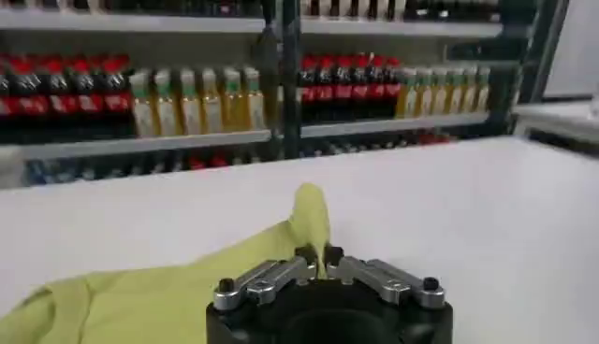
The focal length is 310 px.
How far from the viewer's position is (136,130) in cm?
99.6

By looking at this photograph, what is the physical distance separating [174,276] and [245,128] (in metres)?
0.829

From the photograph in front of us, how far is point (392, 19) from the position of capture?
1.144 meters

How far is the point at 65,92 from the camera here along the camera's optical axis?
89.3cm

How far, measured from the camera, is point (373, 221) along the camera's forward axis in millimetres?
408

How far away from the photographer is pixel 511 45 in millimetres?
1241

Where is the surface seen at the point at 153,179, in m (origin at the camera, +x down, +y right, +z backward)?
(0.007, -0.251, -0.526)

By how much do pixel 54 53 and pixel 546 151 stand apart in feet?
5.030

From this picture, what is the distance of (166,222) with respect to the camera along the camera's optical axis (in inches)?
15.75

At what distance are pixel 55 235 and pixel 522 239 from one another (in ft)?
1.858

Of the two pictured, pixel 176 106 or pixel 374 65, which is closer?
pixel 176 106

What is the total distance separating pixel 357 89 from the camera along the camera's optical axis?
116.1 cm

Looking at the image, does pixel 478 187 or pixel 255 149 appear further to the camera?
pixel 255 149

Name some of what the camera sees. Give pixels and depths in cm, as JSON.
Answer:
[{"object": "lime T-shirt", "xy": [168, 291], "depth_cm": 28.7}]

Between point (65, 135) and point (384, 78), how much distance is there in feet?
3.595

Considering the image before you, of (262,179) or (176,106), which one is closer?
(262,179)

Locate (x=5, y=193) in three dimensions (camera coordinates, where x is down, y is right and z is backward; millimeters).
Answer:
(28, -452, -471)

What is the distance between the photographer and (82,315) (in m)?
0.257
